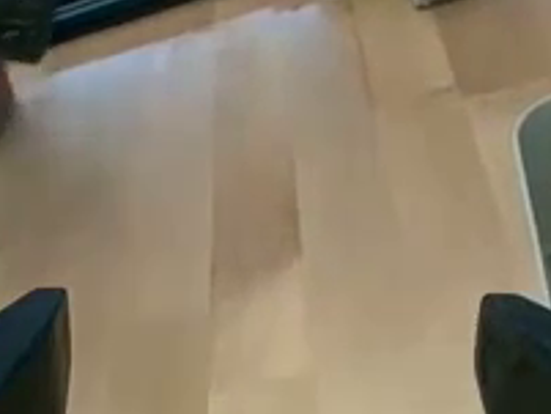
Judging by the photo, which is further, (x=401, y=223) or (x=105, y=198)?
(x=105, y=198)

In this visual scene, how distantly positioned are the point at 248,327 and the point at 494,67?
20.3 centimetres

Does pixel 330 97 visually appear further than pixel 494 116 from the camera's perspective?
Yes

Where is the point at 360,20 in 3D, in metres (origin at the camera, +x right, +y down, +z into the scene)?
(0.052, -0.118, 0.567)

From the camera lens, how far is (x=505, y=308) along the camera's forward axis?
0.104 meters

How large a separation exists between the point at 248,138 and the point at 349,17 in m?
0.119

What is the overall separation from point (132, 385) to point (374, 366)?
0.364 feet

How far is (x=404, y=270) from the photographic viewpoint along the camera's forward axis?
0.409m

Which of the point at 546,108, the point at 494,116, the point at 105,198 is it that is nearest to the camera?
the point at 546,108

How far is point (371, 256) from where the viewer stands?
0.420 m

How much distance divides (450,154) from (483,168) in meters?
0.020

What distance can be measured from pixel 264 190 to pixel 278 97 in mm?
81

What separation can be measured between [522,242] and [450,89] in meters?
0.121

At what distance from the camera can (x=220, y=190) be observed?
0.488 metres

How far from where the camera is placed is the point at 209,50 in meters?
0.598

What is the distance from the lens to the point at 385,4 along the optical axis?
574 millimetres

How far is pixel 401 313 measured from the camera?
39.2cm

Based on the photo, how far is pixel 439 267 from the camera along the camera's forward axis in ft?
1.329

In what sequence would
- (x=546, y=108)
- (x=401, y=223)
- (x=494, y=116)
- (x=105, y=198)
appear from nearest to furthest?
1. (x=546, y=108)
2. (x=401, y=223)
3. (x=494, y=116)
4. (x=105, y=198)

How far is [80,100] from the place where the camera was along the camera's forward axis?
60.2 centimetres

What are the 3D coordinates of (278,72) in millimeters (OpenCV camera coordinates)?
(0, -84, 554)

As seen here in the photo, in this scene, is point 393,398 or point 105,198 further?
point 105,198

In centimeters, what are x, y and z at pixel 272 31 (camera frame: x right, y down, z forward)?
(-0.4, -11.7, 59.0)
